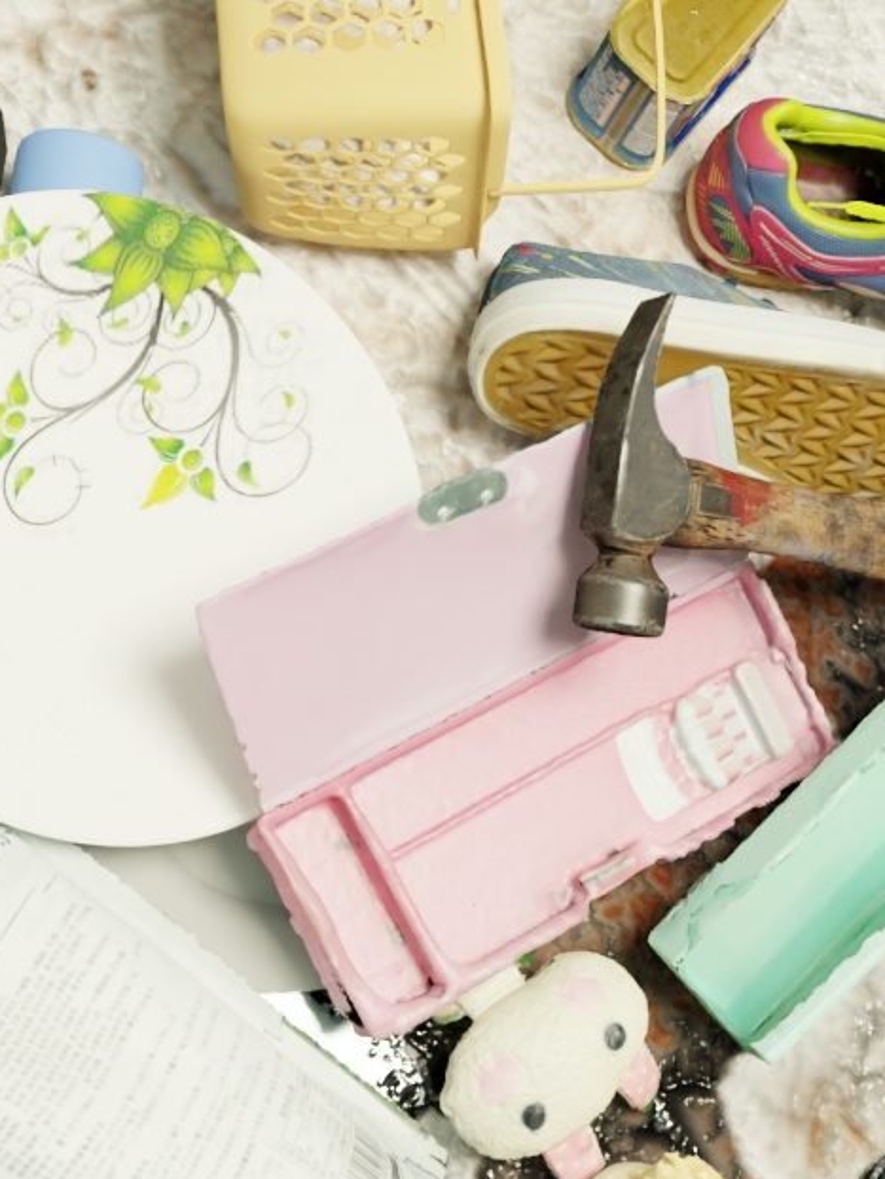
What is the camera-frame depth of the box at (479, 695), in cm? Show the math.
Edges: (253, 848), (769, 588)
Physical span across the view: about 21.4 cm
Span in the image = sqrt((769 - 253)^2 + (848 - 588)^2) = 578 px
Focal length: about 1740 px
Depth = focal length * physical span / span in the image = 1740 * 21.4 / 578 = 64.4 cm
